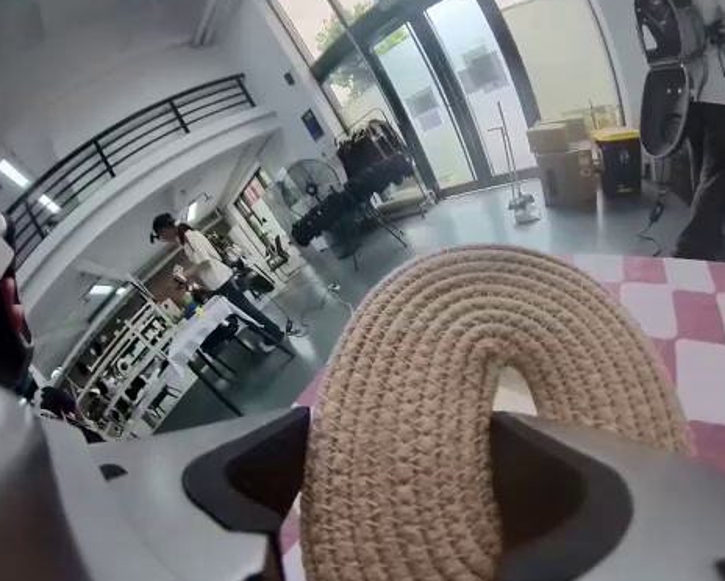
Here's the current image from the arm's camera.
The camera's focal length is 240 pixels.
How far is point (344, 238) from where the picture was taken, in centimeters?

~365.5 cm.

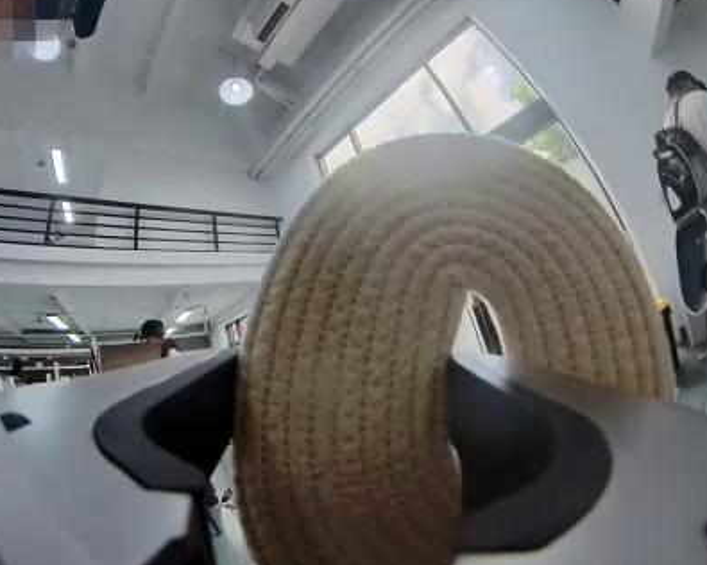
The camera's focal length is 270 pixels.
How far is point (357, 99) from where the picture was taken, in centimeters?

~361.8 cm.

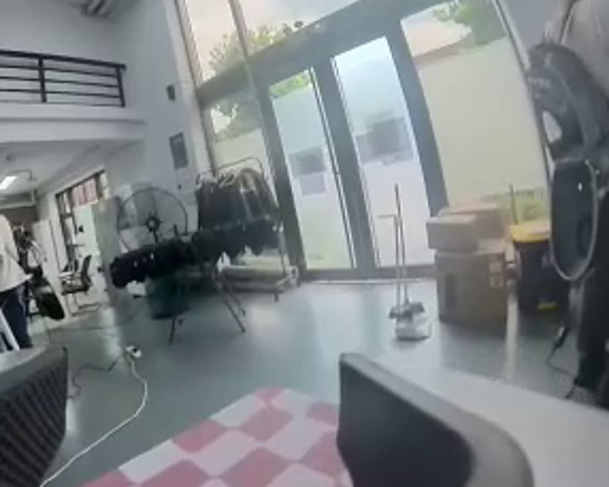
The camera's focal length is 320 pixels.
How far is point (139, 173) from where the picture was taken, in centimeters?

~441.9 cm.

